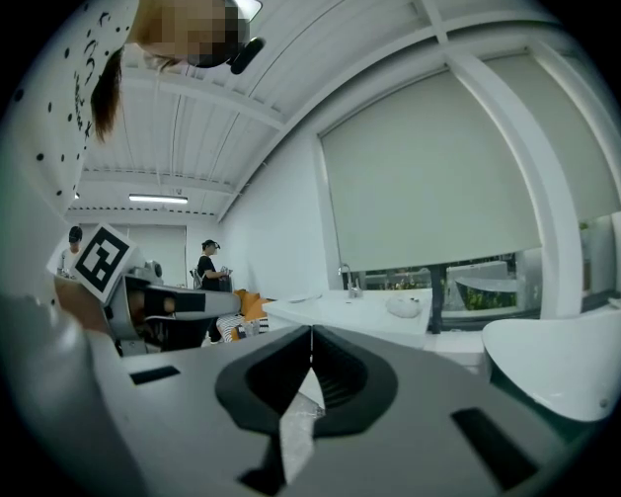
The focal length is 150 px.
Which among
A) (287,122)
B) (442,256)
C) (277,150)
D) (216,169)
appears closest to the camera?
(442,256)

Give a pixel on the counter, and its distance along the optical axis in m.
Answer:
(361, 309), 0.787 m

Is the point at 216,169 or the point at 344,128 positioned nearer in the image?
the point at 344,128

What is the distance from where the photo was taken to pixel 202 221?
3.682 meters

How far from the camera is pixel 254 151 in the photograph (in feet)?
6.569

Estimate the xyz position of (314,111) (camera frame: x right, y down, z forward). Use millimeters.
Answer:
(37, -1588, 1365)

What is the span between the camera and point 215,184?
2507mm

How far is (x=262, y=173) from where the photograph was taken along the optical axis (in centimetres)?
217.9

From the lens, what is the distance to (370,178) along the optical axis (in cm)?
112.6

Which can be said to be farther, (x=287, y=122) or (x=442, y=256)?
(x=287, y=122)

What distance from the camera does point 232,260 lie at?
318.3cm

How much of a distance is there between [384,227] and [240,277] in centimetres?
272.1

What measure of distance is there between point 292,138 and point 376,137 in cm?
107.2

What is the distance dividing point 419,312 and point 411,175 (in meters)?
0.926

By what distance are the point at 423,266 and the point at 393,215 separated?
419mm

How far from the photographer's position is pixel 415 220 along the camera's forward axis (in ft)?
2.946

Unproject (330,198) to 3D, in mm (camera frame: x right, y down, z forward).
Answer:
(196, -502, 1434)

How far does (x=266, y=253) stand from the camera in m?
2.008
